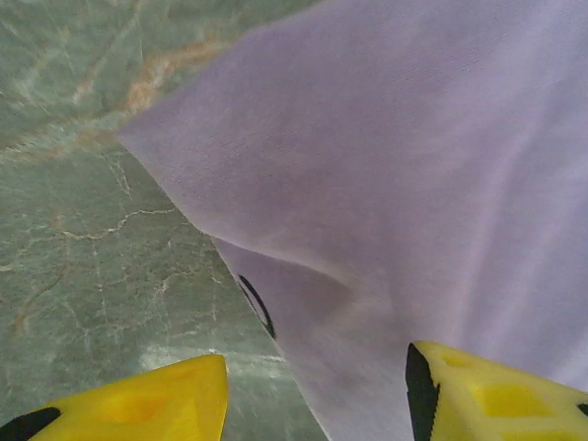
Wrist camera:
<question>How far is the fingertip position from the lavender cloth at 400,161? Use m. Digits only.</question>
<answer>0.067</answer>
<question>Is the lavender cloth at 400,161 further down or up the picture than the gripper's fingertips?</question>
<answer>up</answer>
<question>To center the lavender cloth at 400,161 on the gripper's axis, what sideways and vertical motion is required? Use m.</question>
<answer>0.027 to the right / 0.034 up</answer>
